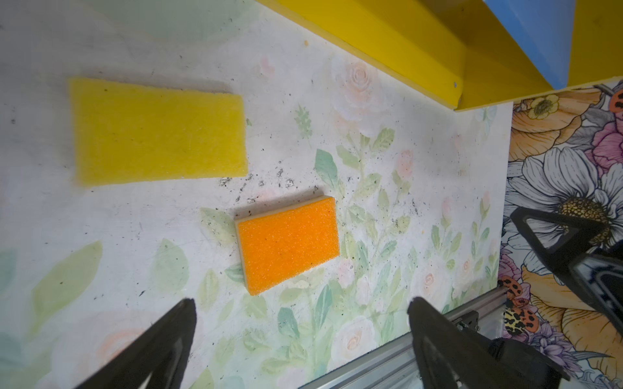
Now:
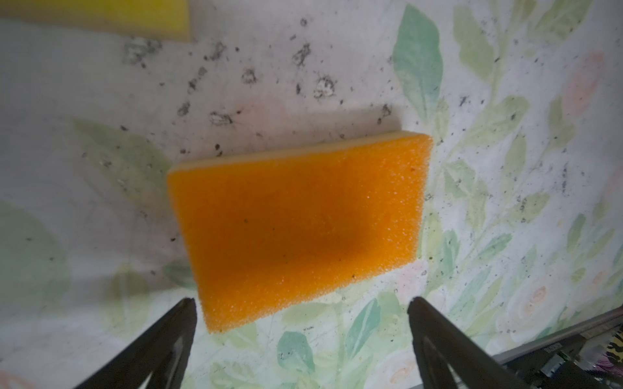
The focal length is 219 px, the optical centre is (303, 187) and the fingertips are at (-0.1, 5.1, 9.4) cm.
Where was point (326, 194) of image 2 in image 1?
[295, 225]
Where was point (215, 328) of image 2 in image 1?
[253, 293]
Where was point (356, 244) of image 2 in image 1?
[311, 247]
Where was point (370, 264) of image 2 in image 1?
[318, 257]
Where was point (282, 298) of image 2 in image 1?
[281, 276]
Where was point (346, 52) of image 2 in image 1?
[296, 169]
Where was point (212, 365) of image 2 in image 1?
[244, 330]
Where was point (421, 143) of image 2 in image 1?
[330, 200]
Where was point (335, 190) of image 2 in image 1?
[298, 223]
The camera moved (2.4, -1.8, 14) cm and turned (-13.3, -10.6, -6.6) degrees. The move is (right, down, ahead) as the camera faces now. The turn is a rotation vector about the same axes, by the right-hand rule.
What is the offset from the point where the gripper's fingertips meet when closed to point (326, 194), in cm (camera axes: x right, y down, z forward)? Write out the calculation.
In image 1: (295, 225)
Lens distortion: small, but non-square pixels can throw off triangulation
Depth by eye ≈ 9.5 cm
Right of the camera = (x - centre x) * depth / focal length = (326 - 303) * 9.5 / 219 = 1.0 cm
Down from the camera = (y - centre y) * depth / focal length = (194 - 187) * 9.5 / 219 = 0.3 cm
Offset = (right, down, depth) - fingertips = (1.0, 0.3, 9.5) - (-0.1, 5.1, 9.4) = (1.1, -4.8, 0.1) cm
Between the fingers? no
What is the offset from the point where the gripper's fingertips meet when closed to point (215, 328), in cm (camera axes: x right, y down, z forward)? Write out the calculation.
In image 1: (253, 293)
Lens distortion: small
With the camera's turn undone = (253, 293) rotated by (13.3, 10.6, 6.6) degrees = (289, 230)
Shift in y = 230 - 328 = -98 px
Pixels from centre = 230 - 187 = 43 px
Depth = (focal length * move down - pixels from centre * move ahead) / shift = (219 * (-1.8) - 43 * 14) / (-98) = (-394.2 - 602) / (-98) = -996.2 / (-98) = 10.2 cm
Right of the camera ≈ -4.1 cm
Down from the camera ≈ 6.1 cm
Offset = (right, down, depth) - fingertips = (-4.1, 6.1, 10.2) - (-0.1, 5.1, 9.4) = (-4.0, 1.0, 0.8) cm
Between the fingers? maybe
